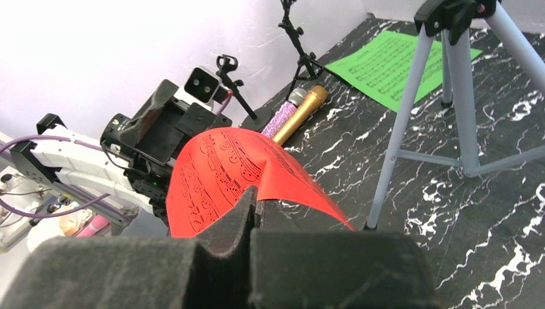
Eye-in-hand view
Prompt: Depth order question: does the spot at pixel column 72, row 146 come after the spot at pixel column 373, row 41 going away from the camera? Format: JSON
Response: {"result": false}

Prompt: The spot at pixel column 211, row 44 vs the spot at pixel column 506, row 247, which is nearer the lens? Format: JSON
Response: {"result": "spot at pixel column 506, row 247"}

Prompt: How far is the spot at pixel column 211, row 44 to the spot at pixel column 234, row 154, in cm? No need to be exact. Format: JSON
Response: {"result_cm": 66}

Prompt: Which sits in front relative to the camera, the spot at pixel column 234, row 154 or the spot at pixel column 409, row 26? Format: JSON
Response: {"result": "spot at pixel column 234, row 154"}

Prompt: What is the direct line distance between the spot at pixel column 506, row 247 and the spot at pixel column 181, row 20, in cm? No need to be exact. Format: JSON
Response: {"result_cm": 79}

Prompt: Find the depth of the spot at pixel column 181, row 20. In cm, please. No need to be exact. Format: JSON
Response: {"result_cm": 71}

Prompt: Distance between the spot at pixel column 373, row 41 and the spot at pixel column 409, row 26 please
In cm, please. No need to be exact. Format: JSON
Response: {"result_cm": 9}

